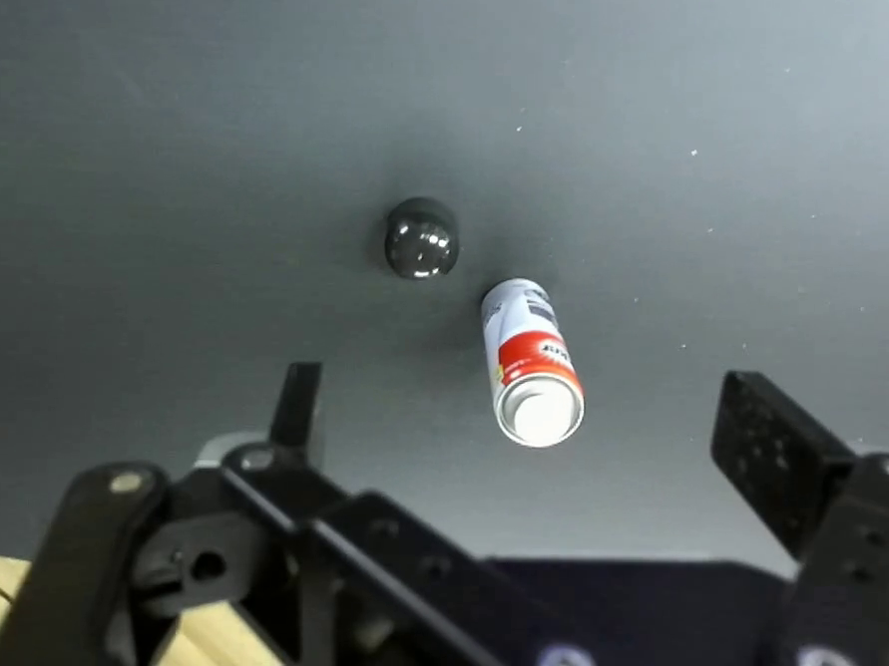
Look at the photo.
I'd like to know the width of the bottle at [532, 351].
4.9cm
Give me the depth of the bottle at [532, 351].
44.6cm
